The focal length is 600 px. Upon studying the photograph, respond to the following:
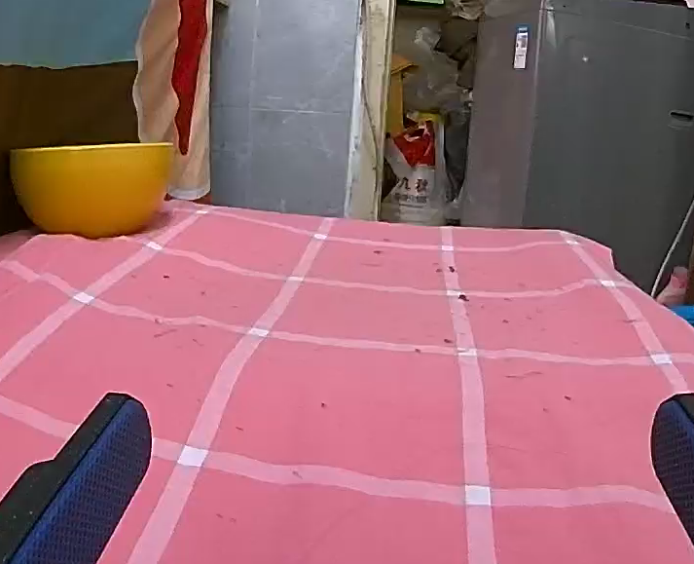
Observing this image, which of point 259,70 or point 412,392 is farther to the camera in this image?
point 259,70

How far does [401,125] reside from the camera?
5.916ft

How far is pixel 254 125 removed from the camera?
877mm

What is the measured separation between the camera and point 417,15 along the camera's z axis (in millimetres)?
1819

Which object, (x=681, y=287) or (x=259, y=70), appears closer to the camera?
(x=259, y=70)

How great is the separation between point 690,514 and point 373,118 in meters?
0.84

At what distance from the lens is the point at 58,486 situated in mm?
82

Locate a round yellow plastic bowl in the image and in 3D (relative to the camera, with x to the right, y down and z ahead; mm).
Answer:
[92,188], at (-179, -62, 389)

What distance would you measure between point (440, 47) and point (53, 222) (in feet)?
5.19

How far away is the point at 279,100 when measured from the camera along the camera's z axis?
34.03 inches

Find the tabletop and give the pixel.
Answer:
(295, 498)

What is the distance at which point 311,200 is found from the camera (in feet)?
3.01

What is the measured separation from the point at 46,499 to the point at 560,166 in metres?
1.30

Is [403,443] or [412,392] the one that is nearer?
[403,443]

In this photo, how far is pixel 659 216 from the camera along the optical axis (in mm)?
1284

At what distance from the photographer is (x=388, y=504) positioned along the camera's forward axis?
0.20 m

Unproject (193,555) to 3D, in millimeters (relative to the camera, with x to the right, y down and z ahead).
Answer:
(-49, 86, 169)

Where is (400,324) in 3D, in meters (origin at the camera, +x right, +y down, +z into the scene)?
(0.029, 0.023, 0.325)

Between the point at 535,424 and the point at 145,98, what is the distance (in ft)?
1.74
